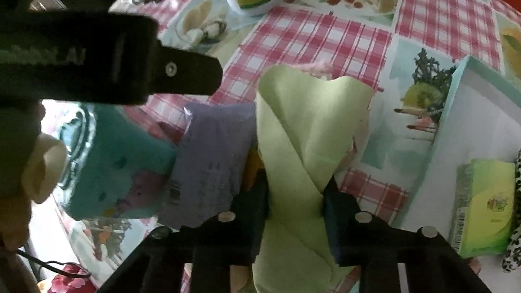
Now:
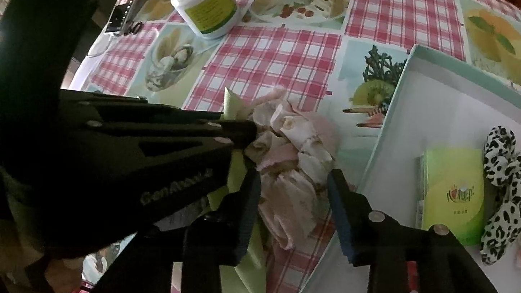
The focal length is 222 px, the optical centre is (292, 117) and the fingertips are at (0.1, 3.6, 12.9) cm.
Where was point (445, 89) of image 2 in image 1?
[486, 103]
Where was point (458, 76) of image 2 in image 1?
[498, 92]
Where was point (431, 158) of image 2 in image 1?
[478, 167]
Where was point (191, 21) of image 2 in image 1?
out of view
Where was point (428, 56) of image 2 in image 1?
[476, 68]
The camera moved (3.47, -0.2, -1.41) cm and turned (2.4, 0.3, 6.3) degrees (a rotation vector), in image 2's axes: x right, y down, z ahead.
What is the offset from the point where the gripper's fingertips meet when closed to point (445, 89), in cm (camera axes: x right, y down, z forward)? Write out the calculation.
Match in image 1: (486, 103)
Lens distortion: too large to triangulate
Depth ≈ 14.9 cm
Right of the camera ≈ 12.5 cm
Down from the camera ≈ -2.3 cm
Offset = (right, down, depth) − fingertips = (12.5, -2.3, 14.9) − (0.1, 3.6, 12.9) = (12.4, -5.9, 2.0) cm
Between the fingers? no
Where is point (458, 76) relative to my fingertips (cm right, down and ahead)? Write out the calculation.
Match in image 1: (498, 92)
Lens distortion: too large to triangulate
Depth ≈ 13.8 cm
Right of the camera ≈ 13.2 cm
Down from the camera ≈ -3.3 cm
Offset = (right, down, depth) − fingertips = (13.2, -3.3, 13.8) − (0.1, 3.6, 12.9) = (13.1, -6.9, 0.9) cm
Between the fingers? no
